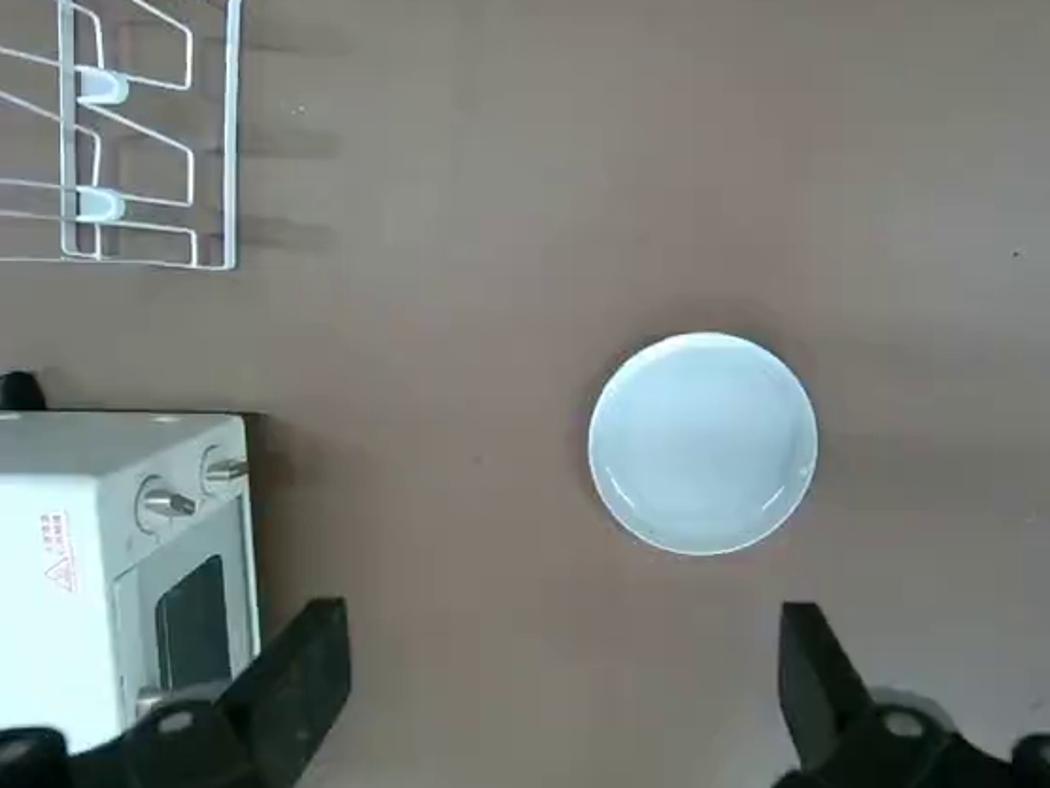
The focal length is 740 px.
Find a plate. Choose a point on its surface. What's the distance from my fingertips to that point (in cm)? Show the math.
Where the fingertips would meet: at (568, 613), depth ≈ 15.6 cm
Plate: at (703, 435), depth ≈ 60.1 cm
Forward = object depth − fingertip depth = 60.1 − 15.6 = 44.5 cm
Right of the fingertips ≈ 8.7 cm
Down from the fingertips ≈ -0.1 cm
Distance = √(forward² + right² + down²) = √(44.5² + 8.7² + (-0.1)²) = 45.3 cm
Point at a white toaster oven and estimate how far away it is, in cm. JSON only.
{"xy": [127, 573], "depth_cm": 43.8}
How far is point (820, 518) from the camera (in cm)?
62.2
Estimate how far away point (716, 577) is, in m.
0.630
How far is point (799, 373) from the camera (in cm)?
60.3
